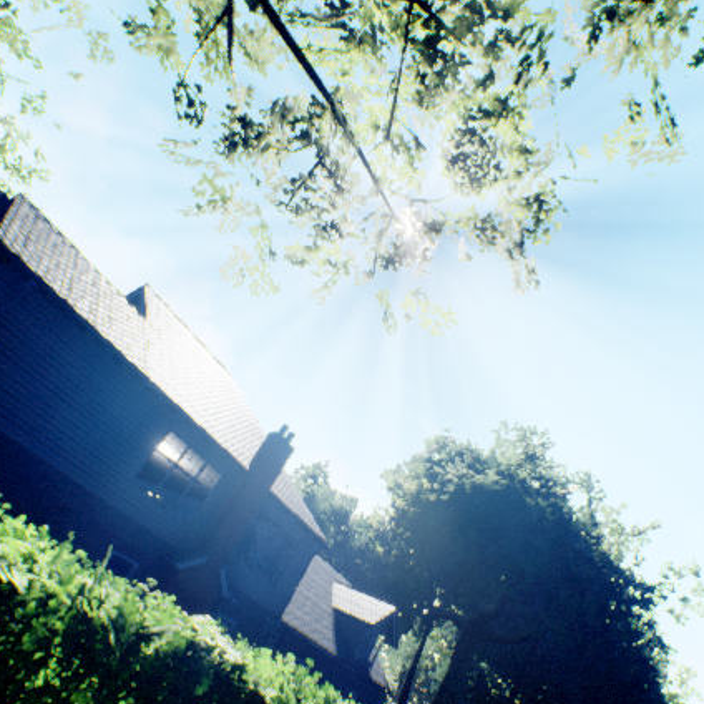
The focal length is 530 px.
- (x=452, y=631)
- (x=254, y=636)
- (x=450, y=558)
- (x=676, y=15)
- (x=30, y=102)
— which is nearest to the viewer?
(x=676, y=15)

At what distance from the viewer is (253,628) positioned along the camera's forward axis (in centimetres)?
1916

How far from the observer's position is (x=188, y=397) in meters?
17.5

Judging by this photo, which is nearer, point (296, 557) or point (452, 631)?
point (296, 557)

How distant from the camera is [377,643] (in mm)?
26228

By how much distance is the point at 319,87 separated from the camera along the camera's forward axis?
24.0 ft

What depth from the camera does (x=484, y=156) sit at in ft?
25.7

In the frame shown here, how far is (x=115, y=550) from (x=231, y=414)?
6989 mm

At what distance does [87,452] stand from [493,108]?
13.2 metres

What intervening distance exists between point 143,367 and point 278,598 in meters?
10.8

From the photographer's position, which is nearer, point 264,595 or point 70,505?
point 70,505

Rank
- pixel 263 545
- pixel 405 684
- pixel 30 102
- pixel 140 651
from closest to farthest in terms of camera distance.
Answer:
pixel 140 651, pixel 30 102, pixel 263 545, pixel 405 684

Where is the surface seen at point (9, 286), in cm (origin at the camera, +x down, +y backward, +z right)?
(-153, -1304, -826)

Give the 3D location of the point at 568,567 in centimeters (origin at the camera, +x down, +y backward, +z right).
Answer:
(1663, -3943, 1671)

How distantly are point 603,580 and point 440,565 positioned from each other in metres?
20.1

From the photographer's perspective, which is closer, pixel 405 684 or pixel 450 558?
pixel 405 684

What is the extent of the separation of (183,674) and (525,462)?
48.9 m

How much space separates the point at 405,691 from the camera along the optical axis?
4625 centimetres

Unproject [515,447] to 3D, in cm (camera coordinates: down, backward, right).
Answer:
(943, -5095, 1592)

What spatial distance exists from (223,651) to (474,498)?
4251 cm

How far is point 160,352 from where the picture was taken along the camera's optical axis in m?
17.7

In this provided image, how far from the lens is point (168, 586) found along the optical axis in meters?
15.8

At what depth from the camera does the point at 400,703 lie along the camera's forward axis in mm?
45666
